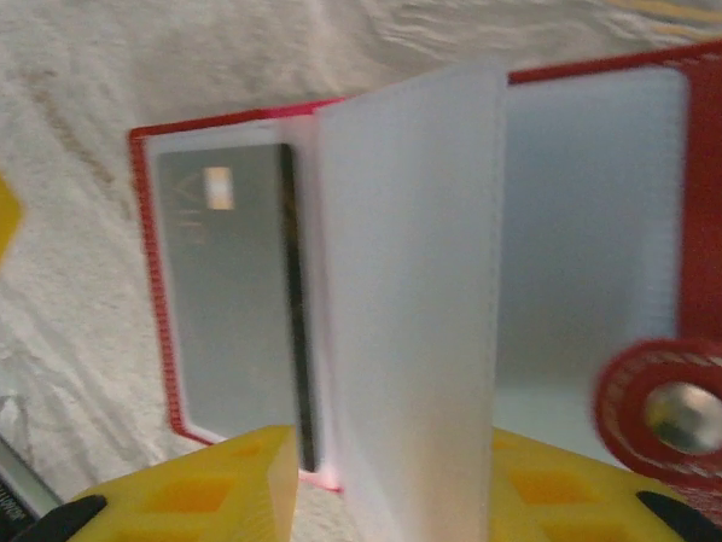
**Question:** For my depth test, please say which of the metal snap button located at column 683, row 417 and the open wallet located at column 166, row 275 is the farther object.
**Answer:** open wallet

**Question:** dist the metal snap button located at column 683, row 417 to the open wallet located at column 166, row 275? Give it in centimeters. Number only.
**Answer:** 13.4

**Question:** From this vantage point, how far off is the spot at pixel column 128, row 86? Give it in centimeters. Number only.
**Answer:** 15.3

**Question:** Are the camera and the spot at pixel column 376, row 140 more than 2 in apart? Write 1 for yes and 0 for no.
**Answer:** 1

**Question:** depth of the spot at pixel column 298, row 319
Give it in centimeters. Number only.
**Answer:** 11.9

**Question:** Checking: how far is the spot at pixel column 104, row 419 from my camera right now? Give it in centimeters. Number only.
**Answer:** 21.0

